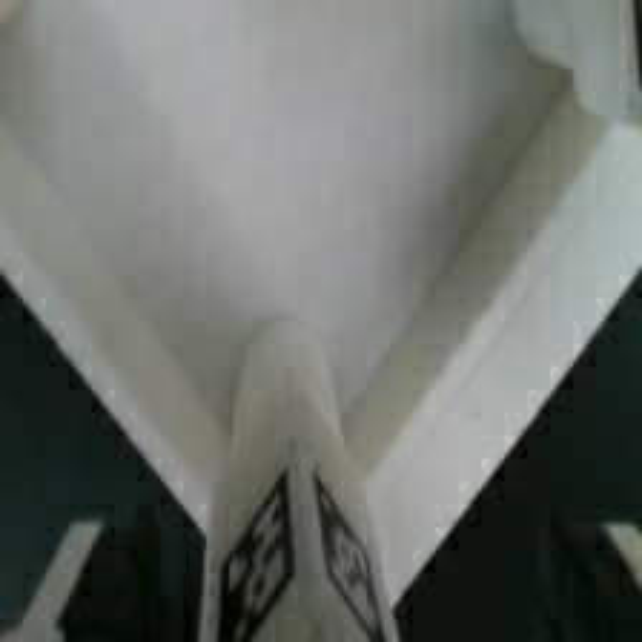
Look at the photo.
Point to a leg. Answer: column 288, row 502
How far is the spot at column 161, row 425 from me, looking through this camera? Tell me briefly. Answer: Estimated at 0.128m.
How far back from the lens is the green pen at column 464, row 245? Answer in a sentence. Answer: No green pen in view, so I can't say.
